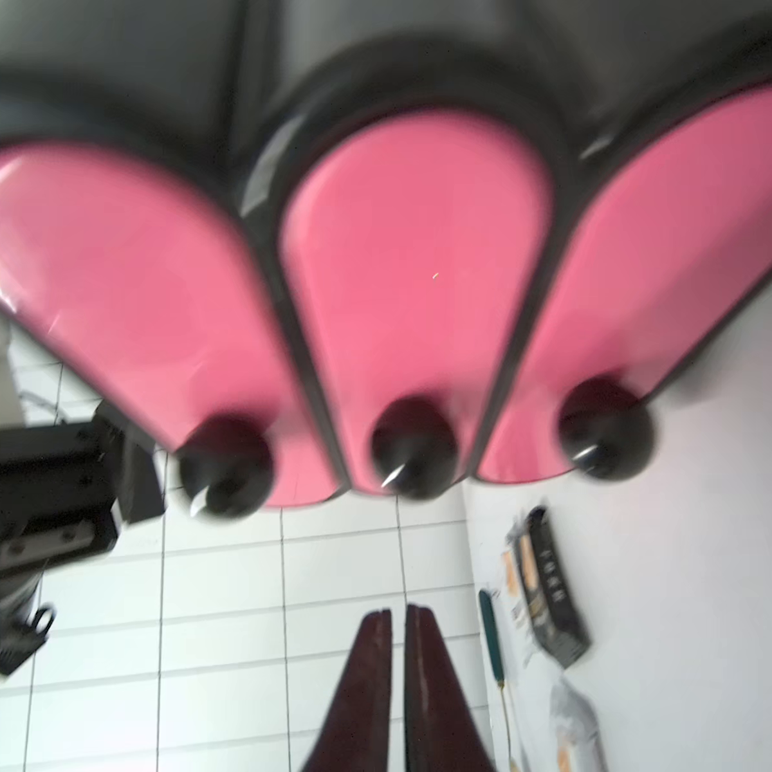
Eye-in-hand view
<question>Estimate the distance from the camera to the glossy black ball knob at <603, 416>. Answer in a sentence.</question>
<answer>The distance between the camera and the glossy black ball knob at <603, 416> comes out to 115 millimeters.</answer>
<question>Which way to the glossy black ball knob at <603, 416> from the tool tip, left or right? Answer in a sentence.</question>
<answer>Horizontally, the glossy black ball knob at <603, 416> is offset from the gripper to the right.</answer>
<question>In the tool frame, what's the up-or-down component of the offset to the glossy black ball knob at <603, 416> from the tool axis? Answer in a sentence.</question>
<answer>In the wrist camera image, the vertical offset of the glossy black ball knob at <603, 416> from the gripper's pointing line is 30 millimeters up.</answer>
